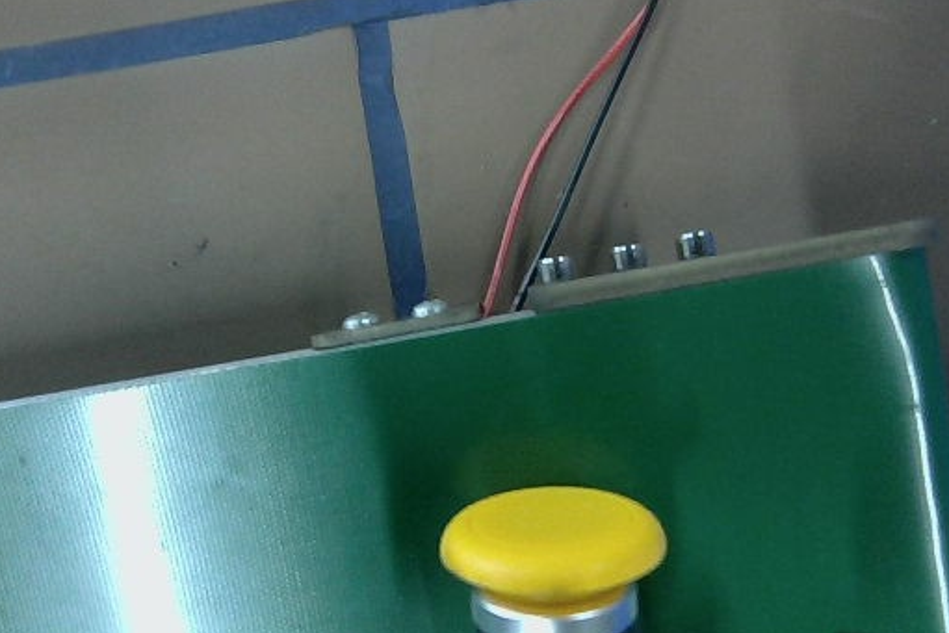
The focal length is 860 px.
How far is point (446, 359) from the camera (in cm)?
17.0
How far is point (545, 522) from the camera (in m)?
0.163
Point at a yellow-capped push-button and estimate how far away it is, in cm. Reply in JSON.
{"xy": [545, 550], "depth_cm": 15.6}
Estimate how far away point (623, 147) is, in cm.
23.6
